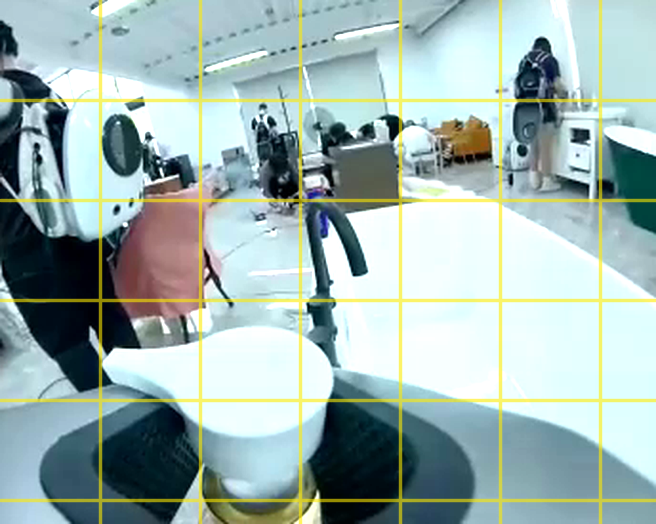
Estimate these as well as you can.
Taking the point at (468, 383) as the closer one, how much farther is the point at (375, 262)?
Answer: 29 cm
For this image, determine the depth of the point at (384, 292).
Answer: 126 cm
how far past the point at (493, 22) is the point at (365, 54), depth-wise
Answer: 147 cm
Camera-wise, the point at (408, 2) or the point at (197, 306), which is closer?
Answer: the point at (197, 306)
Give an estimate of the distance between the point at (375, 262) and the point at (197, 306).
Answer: 86 cm
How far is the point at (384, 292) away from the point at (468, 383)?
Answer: 49 cm
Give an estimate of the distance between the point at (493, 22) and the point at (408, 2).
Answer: 137 cm
